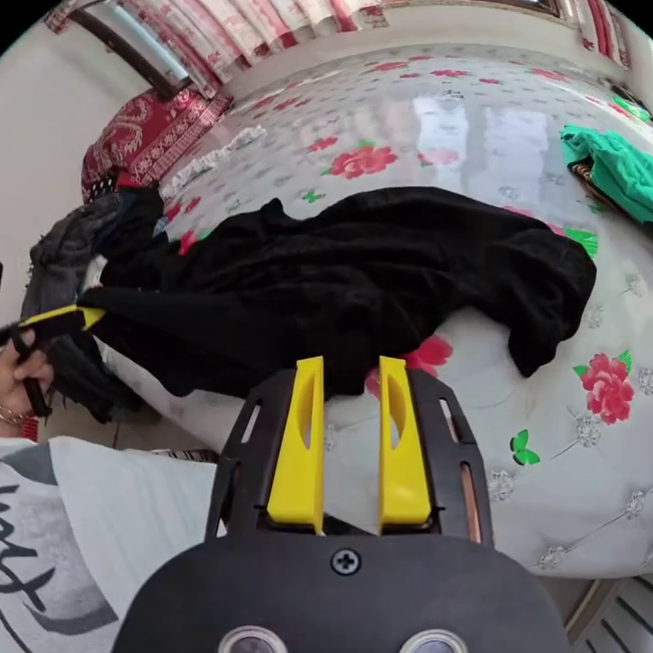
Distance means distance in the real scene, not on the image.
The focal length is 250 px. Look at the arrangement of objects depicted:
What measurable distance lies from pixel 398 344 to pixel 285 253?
0.202 metres

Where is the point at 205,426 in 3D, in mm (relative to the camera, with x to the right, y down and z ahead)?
(-181, 142, 330)

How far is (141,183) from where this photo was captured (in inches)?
46.91

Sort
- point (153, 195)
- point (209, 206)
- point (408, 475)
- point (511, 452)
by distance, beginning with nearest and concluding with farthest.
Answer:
point (408, 475) → point (511, 452) → point (209, 206) → point (153, 195)

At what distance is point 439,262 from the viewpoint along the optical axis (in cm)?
28.7

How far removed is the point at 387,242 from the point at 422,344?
140 millimetres

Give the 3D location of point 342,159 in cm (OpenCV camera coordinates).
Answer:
(3.2, -36.5, 49.5)

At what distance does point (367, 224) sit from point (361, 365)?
20.8 cm

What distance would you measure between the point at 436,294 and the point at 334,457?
0.676 feet

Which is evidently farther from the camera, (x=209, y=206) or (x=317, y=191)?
(x=209, y=206)

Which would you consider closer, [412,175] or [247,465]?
[247,465]

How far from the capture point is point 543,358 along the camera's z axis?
188 mm

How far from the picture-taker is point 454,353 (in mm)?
247

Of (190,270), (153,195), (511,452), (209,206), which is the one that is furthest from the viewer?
(153,195)

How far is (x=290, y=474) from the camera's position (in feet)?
0.207

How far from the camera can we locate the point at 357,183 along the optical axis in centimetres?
43.5

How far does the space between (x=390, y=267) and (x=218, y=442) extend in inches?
12.83

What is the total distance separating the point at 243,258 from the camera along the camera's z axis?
431 mm

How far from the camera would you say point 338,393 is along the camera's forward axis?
0.270 m

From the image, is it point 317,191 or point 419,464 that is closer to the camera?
point 419,464

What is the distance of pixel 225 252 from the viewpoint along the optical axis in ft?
1.524

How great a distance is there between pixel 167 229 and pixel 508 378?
98.3 centimetres

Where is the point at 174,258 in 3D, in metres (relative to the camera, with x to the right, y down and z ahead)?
(-0.365, -0.175, 0.546)
